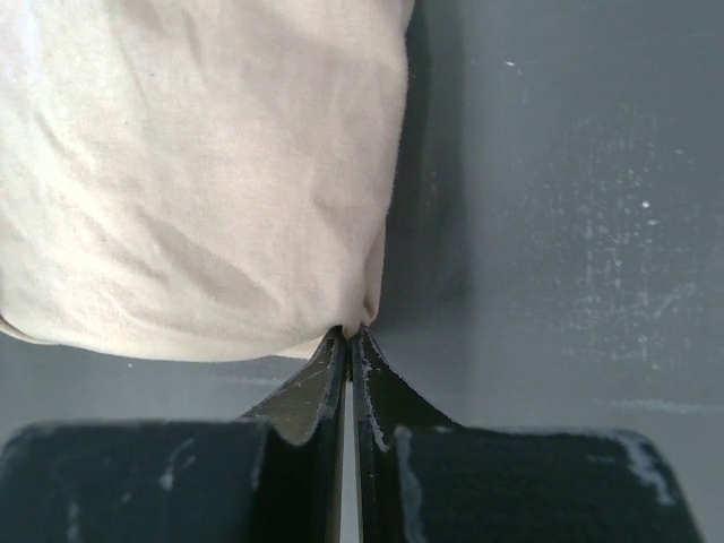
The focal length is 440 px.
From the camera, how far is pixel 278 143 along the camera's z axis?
126 mm

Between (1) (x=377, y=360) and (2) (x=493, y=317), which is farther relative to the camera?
(2) (x=493, y=317)

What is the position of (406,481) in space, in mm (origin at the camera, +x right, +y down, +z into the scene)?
(3, 15, 33)

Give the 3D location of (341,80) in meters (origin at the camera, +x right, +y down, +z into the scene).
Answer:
(-0.006, -0.054, 0.122)

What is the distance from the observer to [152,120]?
13.3 centimetres

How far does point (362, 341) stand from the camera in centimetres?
12.5

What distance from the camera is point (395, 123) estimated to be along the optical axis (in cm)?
12.5

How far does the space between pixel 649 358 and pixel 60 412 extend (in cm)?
24.8

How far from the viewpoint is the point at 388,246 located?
144 millimetres

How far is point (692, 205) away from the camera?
11.7cm

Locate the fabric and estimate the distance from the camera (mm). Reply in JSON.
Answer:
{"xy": [194, 171], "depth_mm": 134}

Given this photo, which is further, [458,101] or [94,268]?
[94,268]

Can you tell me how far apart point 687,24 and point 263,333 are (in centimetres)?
14.1

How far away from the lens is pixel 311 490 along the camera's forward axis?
51 millimetres

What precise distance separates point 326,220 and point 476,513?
0.11 meters

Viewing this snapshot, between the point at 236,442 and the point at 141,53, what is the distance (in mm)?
135

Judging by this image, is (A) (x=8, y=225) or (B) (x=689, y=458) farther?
(A) (x=8, y=225)

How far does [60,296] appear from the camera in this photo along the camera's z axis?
0.15 metres
